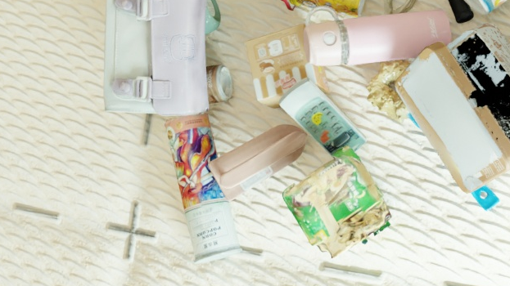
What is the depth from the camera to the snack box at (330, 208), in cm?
103.0
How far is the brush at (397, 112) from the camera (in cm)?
104.9
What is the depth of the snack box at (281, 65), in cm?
111.0
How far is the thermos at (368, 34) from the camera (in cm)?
105.0
